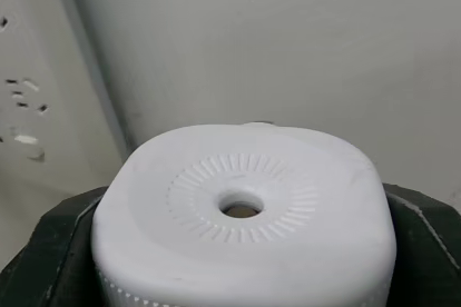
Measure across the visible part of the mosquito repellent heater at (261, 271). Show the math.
True size ~ 4.8 cm
Opposite edges: (97, 271), (393, 271)
Apparent size = 393 - 97 = 296 px
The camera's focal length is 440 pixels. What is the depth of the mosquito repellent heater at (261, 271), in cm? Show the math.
Depth = focal length * true size / apparent size = 440 * 4.8 / 296 = 7.1 cm
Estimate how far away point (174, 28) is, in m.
0.179
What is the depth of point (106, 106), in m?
0.197
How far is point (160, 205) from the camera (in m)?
0.082
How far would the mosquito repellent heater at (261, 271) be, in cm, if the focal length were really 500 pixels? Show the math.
Depth = focal length * true size / apparent size = 500 * 4.8 / 296 = 8.1 cm
